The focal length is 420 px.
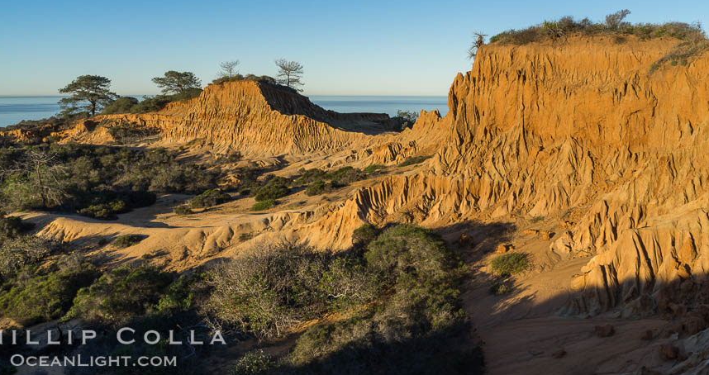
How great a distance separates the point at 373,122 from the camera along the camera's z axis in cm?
5831

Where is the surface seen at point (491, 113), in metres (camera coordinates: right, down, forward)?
(6.16, -3.34, 18.78)

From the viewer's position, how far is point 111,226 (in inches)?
907

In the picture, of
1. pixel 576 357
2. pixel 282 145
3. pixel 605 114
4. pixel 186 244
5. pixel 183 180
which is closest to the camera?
pixel 576 357

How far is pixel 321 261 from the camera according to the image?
15634mm

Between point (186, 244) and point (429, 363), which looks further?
point (186, 244)

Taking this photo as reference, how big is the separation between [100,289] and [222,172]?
24.5m

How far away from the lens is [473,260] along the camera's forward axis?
49.7ft

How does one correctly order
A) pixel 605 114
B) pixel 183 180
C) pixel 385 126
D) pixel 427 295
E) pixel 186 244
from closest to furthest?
pixel 427 295, pixel 605 114, pixel 186 244, pixel 183 180, pixel 385 126

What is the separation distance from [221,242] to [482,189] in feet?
40.7

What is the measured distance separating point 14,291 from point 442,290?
17.0 metres

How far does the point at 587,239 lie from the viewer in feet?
43.6

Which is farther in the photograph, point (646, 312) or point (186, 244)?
point (186, 244)

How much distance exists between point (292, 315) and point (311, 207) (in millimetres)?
11316

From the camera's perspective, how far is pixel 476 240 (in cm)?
1600

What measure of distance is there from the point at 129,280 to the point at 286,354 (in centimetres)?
770

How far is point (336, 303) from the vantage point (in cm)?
1379

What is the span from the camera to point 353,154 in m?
39.3

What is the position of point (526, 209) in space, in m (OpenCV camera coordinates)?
(6.83, 0.86, 16.64)

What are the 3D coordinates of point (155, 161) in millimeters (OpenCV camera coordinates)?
(-20015, -2661, 43116)

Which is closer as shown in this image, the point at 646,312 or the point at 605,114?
the point at 646,312

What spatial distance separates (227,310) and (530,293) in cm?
934

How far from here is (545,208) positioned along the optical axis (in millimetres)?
16170
